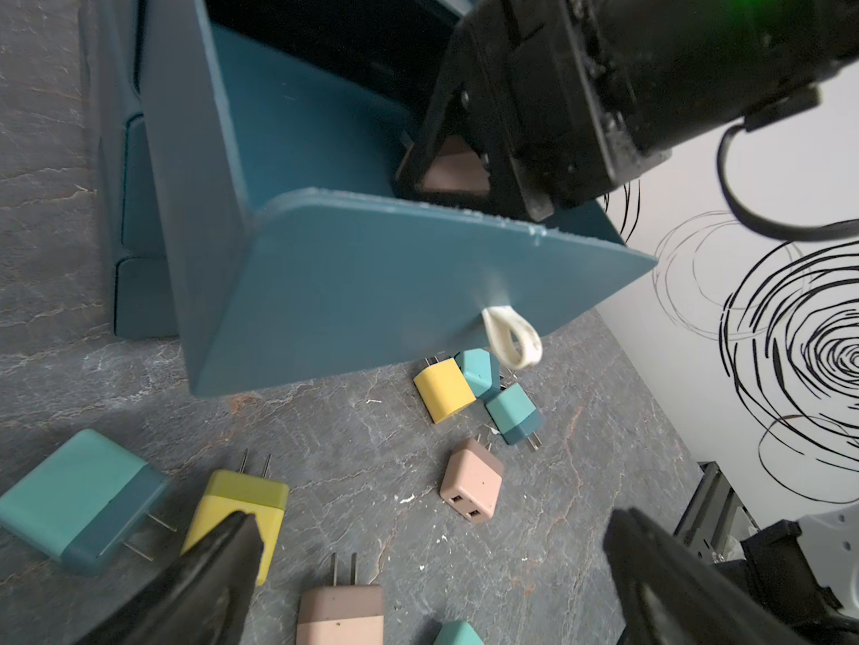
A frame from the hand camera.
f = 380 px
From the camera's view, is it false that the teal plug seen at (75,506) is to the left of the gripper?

no

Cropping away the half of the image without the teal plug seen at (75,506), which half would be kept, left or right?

left

